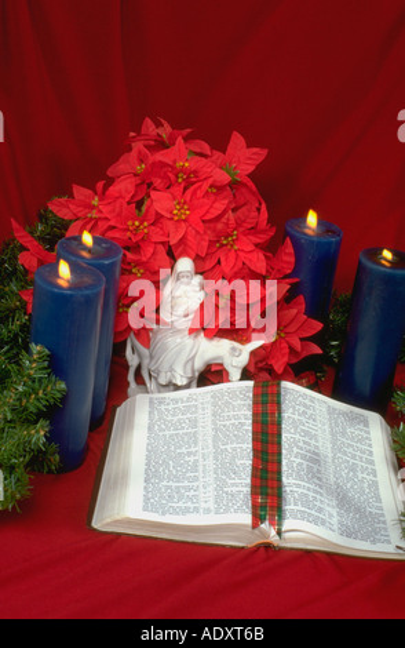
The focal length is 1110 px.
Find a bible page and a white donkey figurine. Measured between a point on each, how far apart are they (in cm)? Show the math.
Bible page: at (193, 455), depth ≈ 120.8 cm
White donkey figurine: at (182, 345), depth ≈ 128.5 cm
Gap in the image plane ≈ 12.0 cm
Depth gap = 128.5 − 120.8 = 7.7 cm
Distance = √(gap in the image plane² + depth gap²) = √(12.0² + 7.7²) = 14.3 cm
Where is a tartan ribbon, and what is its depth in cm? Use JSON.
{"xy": [266, 455], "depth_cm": 119.4}
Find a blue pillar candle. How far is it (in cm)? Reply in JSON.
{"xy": [69, 349], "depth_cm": 115.8}
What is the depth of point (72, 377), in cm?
117.4
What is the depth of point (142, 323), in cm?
131.3
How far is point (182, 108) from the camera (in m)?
1.501
